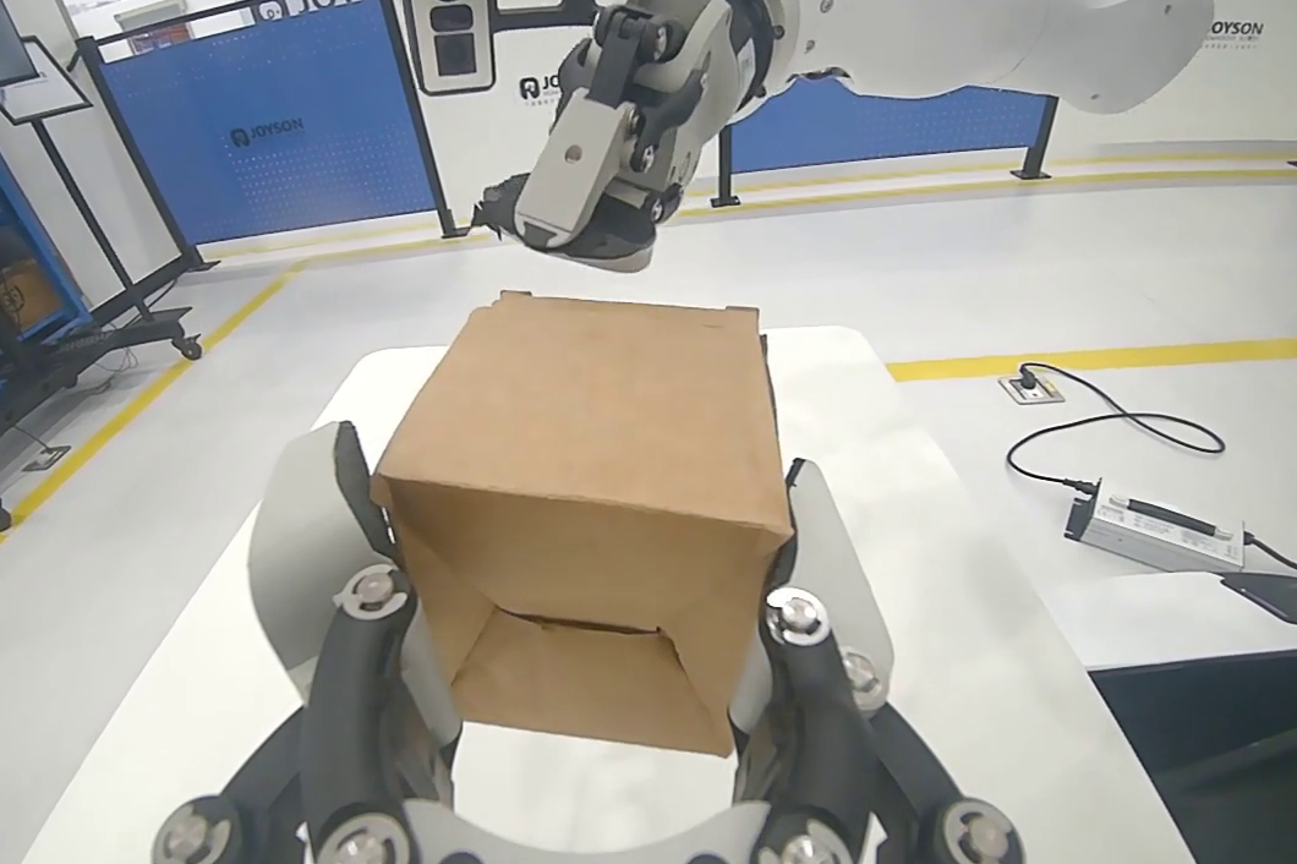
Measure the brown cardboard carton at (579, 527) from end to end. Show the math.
Actual span ≈ 10.8 cm
Opposite edges: (552, 734), (609, 303)
Span in pixels = √((609 − 552)² + (734 − 303)²) = 435 px
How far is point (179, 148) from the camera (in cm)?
282.3
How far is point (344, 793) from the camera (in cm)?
6.3
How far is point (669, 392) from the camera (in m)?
0.128
